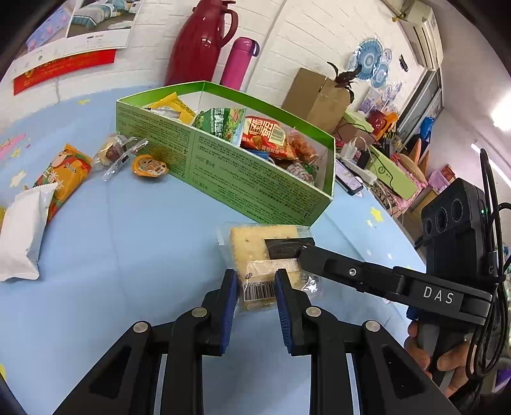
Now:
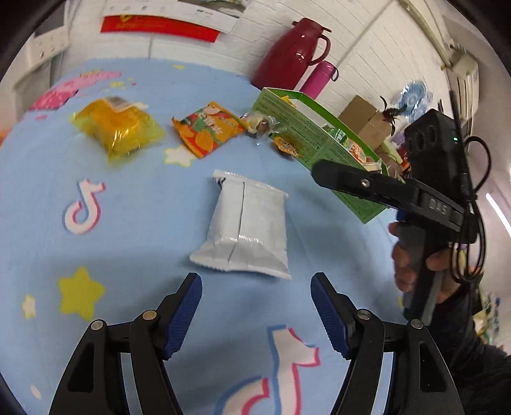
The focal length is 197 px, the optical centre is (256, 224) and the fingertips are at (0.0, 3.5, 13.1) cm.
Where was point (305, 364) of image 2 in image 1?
out of view
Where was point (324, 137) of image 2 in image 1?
[186, 133]
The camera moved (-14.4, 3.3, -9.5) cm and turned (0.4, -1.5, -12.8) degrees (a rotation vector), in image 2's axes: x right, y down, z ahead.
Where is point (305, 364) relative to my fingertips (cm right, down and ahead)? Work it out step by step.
In image 1: out of view, so can't triangulate
Depth by eye: about 13.2 cm
Right of the camera: about 4.1 cm
Down from the camera: about 11.8 cm
Offset = (right, down, depth) - fingertips = (4.1, 11.8, 13.2) - (0.0, 3.5, 13.1) = (4.1, 8.3, 0.1) cm
Would closing now pinch that exact spot? no
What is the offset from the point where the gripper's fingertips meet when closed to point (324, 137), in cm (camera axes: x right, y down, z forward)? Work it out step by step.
In image 1: (186, 133)
Lens distortion: too large to triangulate
Depth by eye: about 26.2 cm
Right of the camera: about 10.2 cm
Down from the camera: about -13.1 cm
Offset = (right, down, depth) - fingertips = (10.2, -13.1, 26.2) - (0.0, 3.5, 13.1) = (10.2, -16.6, 13.1) cm
Would closing now pinch that exact spot? no
